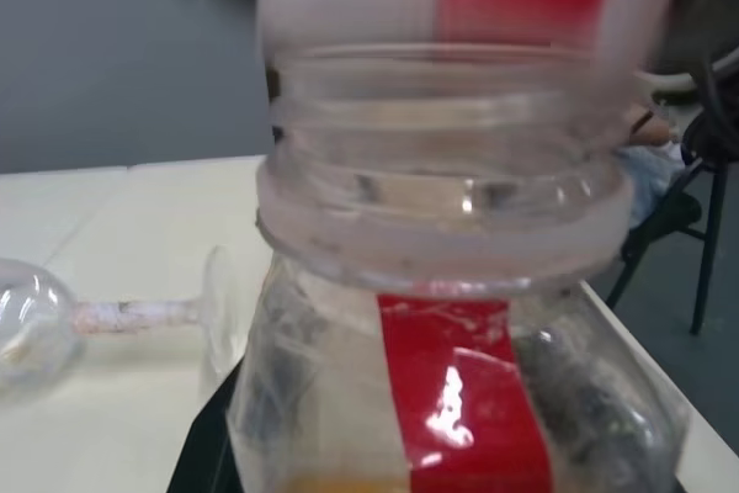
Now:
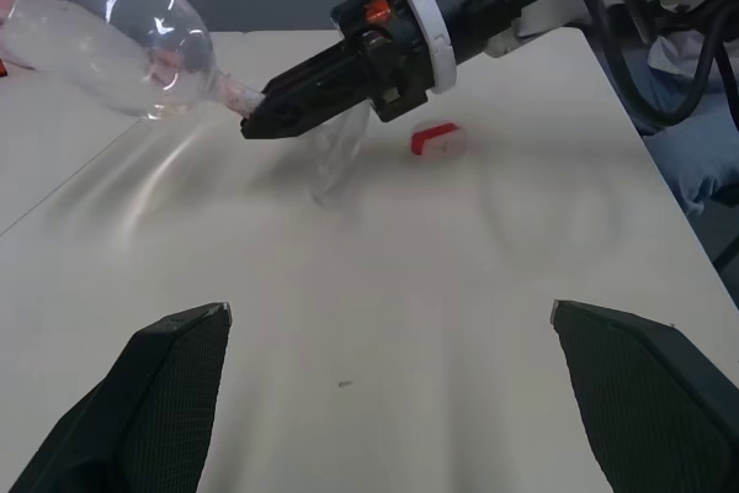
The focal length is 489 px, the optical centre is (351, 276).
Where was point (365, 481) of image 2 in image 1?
out of view
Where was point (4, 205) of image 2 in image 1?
out of view
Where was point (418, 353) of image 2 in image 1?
out of view
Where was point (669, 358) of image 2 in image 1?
on the gripper
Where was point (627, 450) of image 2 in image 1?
on the gripper
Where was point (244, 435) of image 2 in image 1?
out of view
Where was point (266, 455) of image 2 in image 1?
out of view
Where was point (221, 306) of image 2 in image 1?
on the gripper
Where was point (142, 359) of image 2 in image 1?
on the gripper
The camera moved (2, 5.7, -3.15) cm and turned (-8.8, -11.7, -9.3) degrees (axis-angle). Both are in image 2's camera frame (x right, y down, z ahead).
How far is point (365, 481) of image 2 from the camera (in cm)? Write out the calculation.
Match in image 1: out of view, so can't triangulate
Depth by eye ≈ 16.4 cm
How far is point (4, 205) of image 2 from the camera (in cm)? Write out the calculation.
Match in image 1: out of view, so can't triangulate
Depth by eye ≈ 31.0 cm
